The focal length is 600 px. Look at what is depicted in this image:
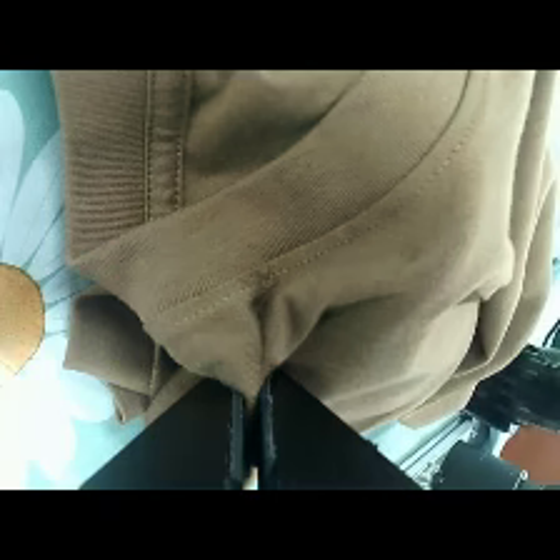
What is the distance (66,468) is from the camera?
196 mm

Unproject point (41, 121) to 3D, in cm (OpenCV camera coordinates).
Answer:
(-5.6, -4.3, 15.2)

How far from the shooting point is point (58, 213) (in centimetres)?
16.5

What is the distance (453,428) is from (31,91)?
0.620 meters

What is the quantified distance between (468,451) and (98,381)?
0.589 m

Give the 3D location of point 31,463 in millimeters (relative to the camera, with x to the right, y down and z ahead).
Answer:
(-70, 53, 184)

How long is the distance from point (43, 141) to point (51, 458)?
0.324 feet

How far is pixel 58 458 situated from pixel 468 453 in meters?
0.589

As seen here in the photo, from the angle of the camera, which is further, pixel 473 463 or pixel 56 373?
pixel 473 463

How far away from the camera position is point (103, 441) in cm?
20.6

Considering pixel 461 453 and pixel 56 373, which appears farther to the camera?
pixel 461 453

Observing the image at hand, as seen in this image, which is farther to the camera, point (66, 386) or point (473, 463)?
point (473, 463)

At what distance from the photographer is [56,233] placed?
0.545ft

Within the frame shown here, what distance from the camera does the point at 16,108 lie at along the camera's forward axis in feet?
0.479

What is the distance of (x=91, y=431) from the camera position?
20.0 cm

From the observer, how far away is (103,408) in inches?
7.91

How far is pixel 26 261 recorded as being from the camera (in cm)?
16.1

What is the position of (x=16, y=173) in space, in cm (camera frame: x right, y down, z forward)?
(-6.2, -2.9, 15.1)

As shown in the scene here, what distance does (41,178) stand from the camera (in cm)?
15.7
